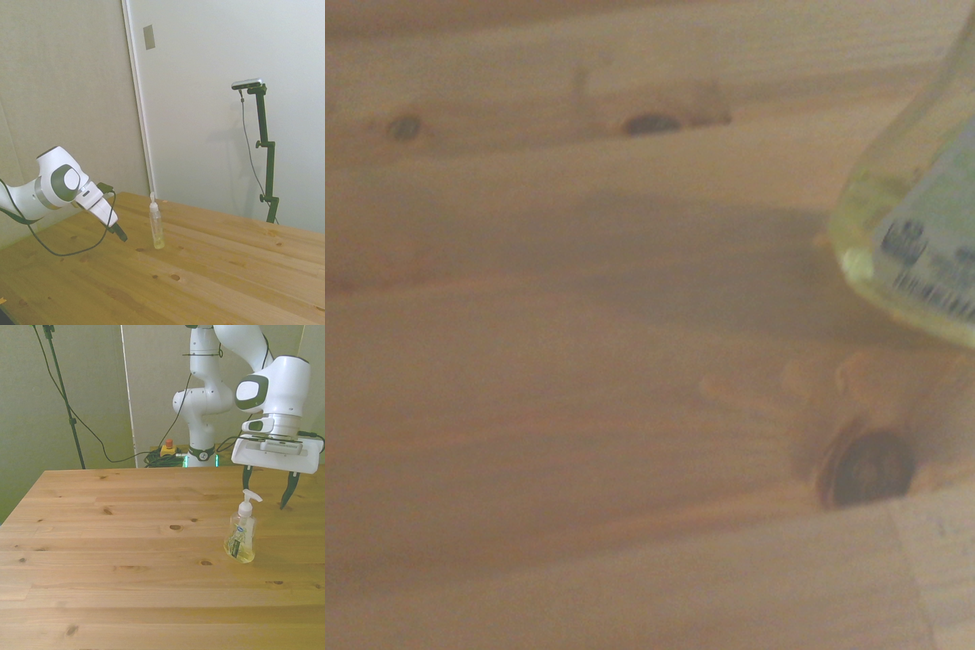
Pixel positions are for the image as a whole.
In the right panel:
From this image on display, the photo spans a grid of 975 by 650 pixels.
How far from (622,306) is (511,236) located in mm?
41

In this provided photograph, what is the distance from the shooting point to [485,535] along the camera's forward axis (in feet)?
0.696

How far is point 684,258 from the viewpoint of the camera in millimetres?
251

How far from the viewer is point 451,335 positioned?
0.776ft

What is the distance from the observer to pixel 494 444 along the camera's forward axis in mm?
223

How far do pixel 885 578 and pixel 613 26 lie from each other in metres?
0.205

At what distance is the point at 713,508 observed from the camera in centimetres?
21.7

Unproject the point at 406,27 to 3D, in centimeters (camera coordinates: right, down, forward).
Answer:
(-8.3, -10.2, 28.8)

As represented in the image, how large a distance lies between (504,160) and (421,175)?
26 millimetres

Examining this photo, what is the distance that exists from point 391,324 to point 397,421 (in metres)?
0.030

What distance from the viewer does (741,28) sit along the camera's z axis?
11.67 inches

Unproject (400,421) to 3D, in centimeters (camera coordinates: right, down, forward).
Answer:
(-6.7, 2.6, 22.5)

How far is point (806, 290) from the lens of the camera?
0.813 feet

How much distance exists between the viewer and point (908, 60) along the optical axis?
0.292m

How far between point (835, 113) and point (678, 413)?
12.3 cm

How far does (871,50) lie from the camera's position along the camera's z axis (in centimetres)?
29.3

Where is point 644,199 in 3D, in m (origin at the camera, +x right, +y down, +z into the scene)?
(-0.002, -0.040, 0.260)

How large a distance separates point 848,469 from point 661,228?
0.093 meters
